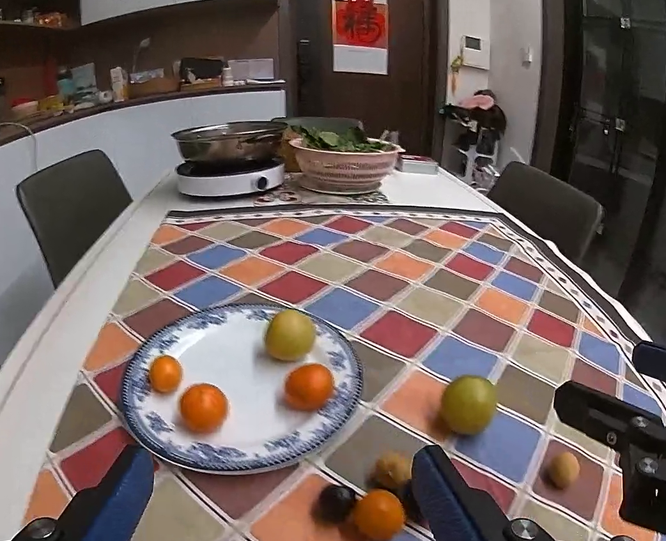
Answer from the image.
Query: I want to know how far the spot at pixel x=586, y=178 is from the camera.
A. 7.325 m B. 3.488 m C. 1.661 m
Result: C
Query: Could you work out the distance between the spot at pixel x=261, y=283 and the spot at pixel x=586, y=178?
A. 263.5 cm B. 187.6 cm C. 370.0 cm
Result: B
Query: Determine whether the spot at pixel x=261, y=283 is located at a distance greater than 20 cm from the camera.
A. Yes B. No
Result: A
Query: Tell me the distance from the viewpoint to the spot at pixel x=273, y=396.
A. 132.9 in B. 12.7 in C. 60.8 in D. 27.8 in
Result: B
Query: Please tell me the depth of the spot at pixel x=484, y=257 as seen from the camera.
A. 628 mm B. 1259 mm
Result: A
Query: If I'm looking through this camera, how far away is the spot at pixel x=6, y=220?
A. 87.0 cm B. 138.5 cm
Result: A
